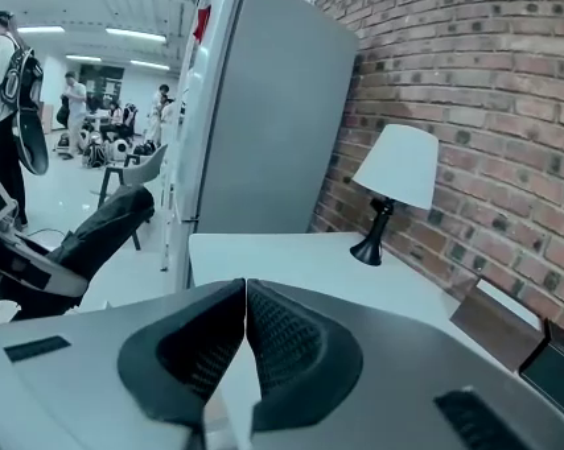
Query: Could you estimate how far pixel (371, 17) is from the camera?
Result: 54.1 cm
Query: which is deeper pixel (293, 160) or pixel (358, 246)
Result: Pixel (293, 160)
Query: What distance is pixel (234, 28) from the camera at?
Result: 36.9 cm
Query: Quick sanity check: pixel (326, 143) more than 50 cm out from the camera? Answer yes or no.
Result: Yes
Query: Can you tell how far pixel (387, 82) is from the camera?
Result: 57.7 cm
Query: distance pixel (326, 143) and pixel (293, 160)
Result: 16.1 cm
